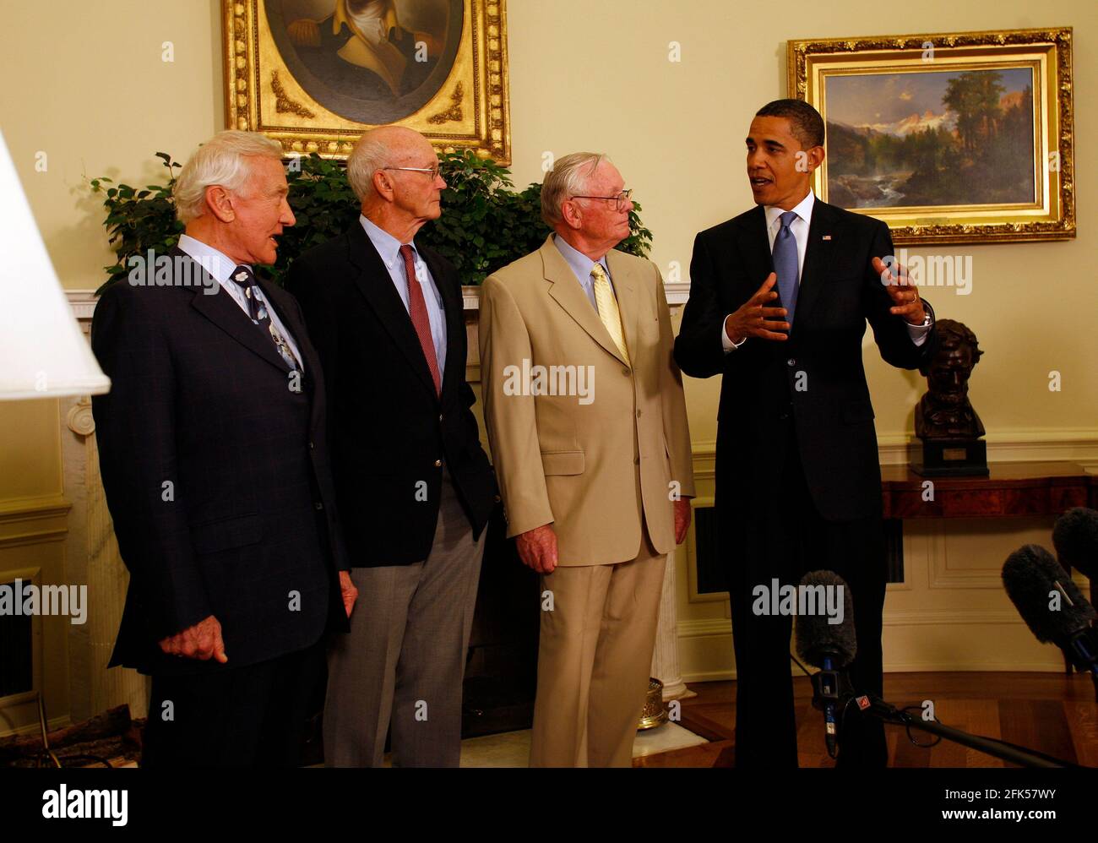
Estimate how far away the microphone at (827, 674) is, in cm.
131.9
